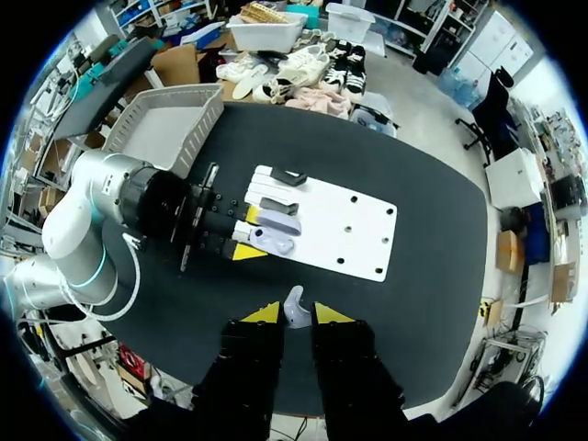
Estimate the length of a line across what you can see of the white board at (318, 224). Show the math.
True size ≈ 15.8 cm
Endpoints: (308, 263), (329, 183)
Size in pixels = √((329 - 308)² + (263 - 183)²) = 83 px
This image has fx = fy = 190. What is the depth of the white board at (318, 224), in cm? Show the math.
Distance from the camera = focal length × true size / size in pixels = 190 × 15.8 / 83 = 36.2 cm
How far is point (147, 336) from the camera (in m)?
0.30
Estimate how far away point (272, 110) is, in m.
0.40
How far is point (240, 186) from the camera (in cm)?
36.7
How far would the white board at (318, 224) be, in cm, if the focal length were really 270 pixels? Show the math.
Distance from the camera = focal length × true size / size in pixels = 270 × 15.8 / 83 = 51.4 cm
